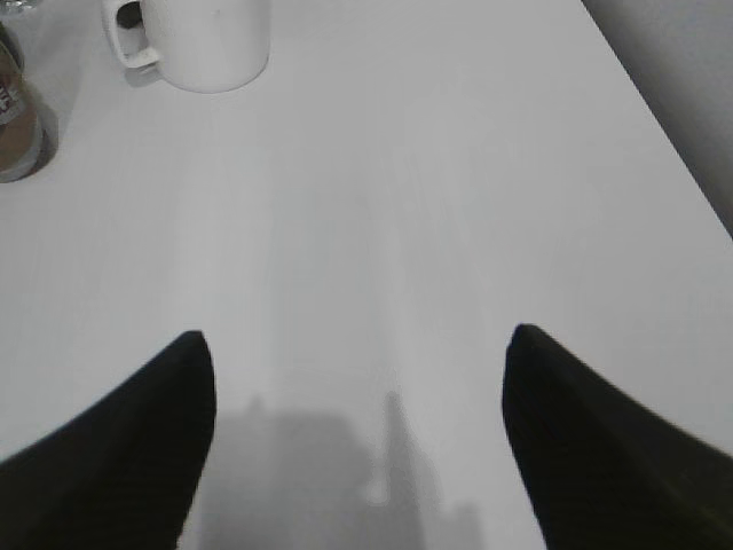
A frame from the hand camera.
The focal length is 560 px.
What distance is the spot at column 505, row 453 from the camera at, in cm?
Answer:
26.6
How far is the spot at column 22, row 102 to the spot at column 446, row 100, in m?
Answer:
0.272
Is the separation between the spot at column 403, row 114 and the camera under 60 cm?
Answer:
yes
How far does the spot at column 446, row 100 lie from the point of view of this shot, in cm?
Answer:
41.2
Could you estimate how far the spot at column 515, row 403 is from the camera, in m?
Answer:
0.113
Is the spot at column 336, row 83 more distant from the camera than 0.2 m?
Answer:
yes
